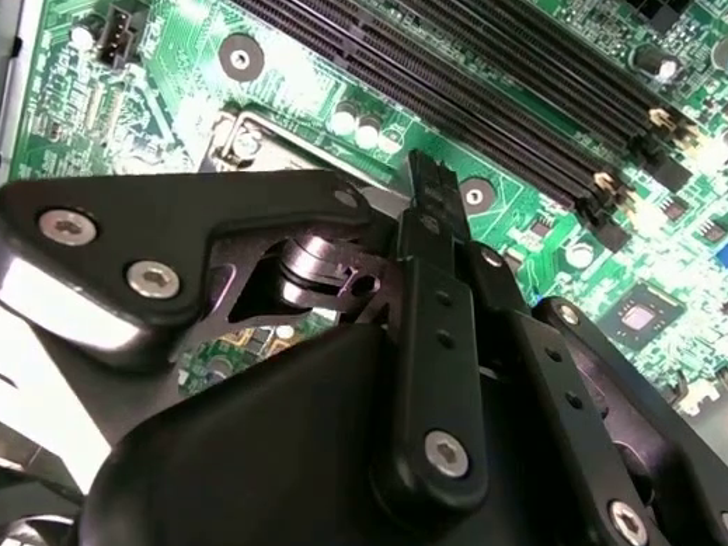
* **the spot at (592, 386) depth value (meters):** 0.118
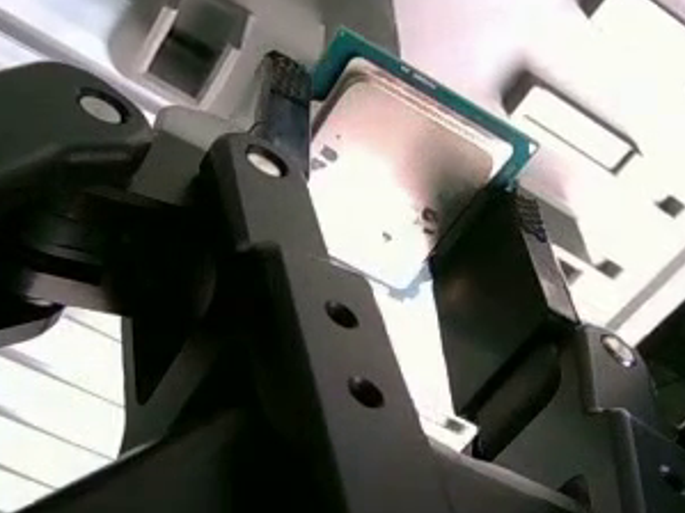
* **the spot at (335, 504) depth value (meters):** 0.070
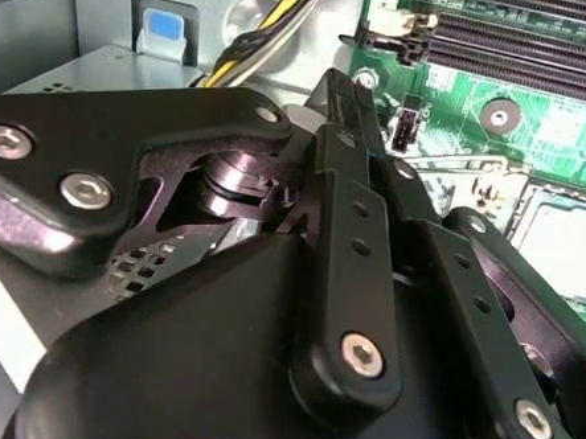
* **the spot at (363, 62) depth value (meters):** 0.164
